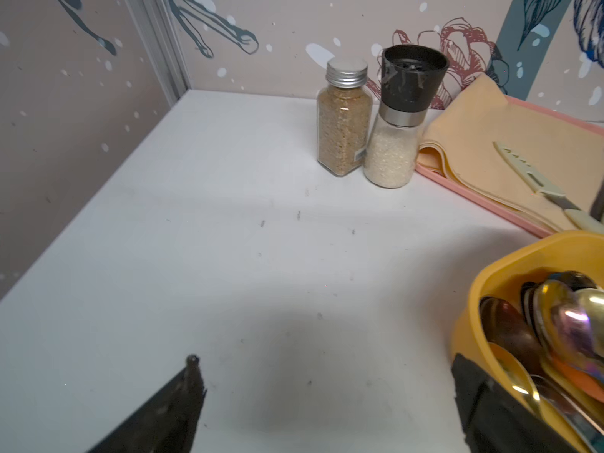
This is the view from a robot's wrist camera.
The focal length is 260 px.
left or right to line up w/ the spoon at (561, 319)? right
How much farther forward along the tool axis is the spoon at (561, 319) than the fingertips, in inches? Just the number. 3.0
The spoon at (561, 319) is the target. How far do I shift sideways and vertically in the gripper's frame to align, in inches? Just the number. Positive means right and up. (6.7, -2.1)
